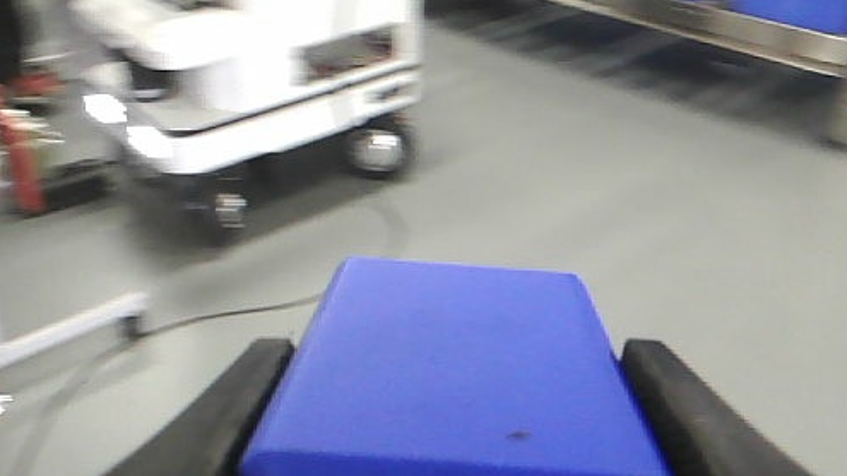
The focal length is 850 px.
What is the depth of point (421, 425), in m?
0.10
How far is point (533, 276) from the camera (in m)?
0.16
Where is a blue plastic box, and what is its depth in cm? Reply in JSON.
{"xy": [452, 466], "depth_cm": 8.9}
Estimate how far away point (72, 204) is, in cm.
212.5
